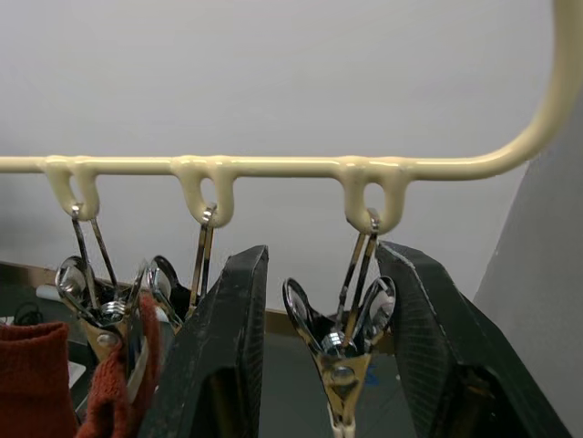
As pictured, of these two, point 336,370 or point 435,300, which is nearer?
point 435,300

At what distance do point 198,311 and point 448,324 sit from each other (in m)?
0.048

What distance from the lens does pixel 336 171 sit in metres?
0.097

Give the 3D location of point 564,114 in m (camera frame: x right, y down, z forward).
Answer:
(0.065, -0.024, 0.084)

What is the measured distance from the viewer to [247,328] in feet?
0.217

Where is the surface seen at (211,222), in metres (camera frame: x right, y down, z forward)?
(-0.026, 0.002, 0.115)

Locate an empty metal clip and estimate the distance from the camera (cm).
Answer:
(340, 351), 9.9 cm

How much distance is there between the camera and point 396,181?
0.318 feet

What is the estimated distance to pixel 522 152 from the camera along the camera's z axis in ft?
0.295

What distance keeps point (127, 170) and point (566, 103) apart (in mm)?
123

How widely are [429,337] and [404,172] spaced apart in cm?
4.5

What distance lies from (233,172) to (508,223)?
0.862 meters

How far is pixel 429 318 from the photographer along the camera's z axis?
6.8 cm

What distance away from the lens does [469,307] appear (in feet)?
0.229

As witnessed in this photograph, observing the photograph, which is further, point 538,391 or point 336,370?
point 336,370

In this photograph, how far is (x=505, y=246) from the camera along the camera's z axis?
0.810 meters

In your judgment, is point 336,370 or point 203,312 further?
point 336,370

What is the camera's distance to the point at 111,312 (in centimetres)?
11.1
